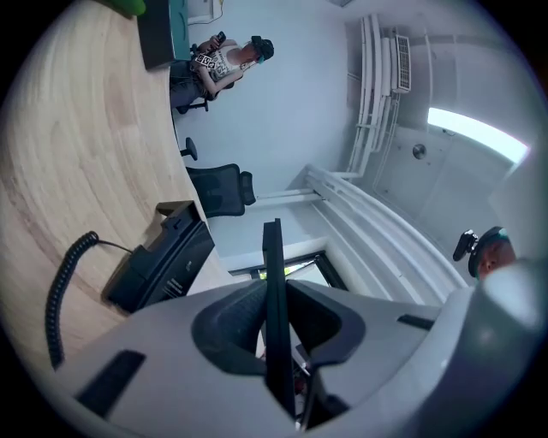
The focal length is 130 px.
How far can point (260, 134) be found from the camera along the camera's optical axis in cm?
152.4

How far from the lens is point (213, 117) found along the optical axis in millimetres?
1247

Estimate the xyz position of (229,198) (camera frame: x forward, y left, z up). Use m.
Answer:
(1.144, 0.417, 0.179)

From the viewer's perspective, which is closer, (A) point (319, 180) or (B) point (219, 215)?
(B) point (219, 215)

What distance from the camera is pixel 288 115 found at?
145.0 centimetres

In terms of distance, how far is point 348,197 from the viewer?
1411 mm

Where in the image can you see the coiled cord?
[60, 295]

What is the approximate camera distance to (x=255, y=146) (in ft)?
5.240

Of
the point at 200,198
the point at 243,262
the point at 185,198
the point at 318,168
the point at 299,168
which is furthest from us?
the point at 299,168

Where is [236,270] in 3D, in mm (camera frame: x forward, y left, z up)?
(1279, 398, -563)

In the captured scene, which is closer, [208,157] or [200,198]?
[200,198]

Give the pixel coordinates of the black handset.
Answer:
(272, 257)

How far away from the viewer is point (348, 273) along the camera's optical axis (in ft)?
3.625

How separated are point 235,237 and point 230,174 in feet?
2.143

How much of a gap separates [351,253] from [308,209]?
0.876 m

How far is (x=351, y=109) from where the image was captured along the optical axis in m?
1.546

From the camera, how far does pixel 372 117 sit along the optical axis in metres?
1.275

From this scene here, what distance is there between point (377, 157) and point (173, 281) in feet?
8.699

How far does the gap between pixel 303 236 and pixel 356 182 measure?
1.574 m
